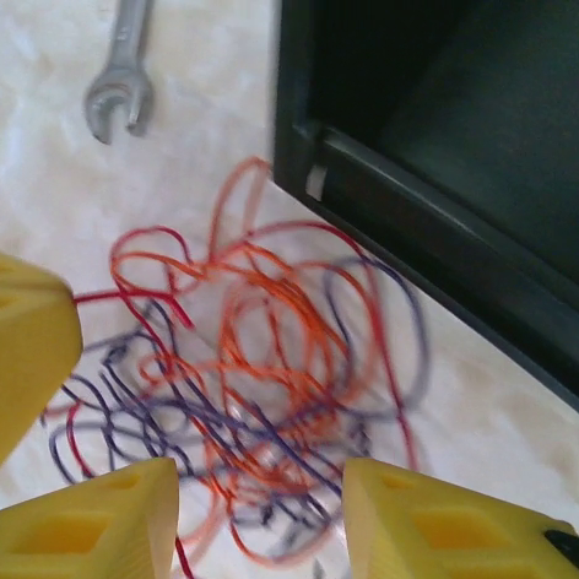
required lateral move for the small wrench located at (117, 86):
Left
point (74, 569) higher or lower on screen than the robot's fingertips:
Lower
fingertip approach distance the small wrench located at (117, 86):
14 cm
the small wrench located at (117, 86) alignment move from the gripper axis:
Left by 6 cm / up by 7 cm
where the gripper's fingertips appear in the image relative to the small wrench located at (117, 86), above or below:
Below
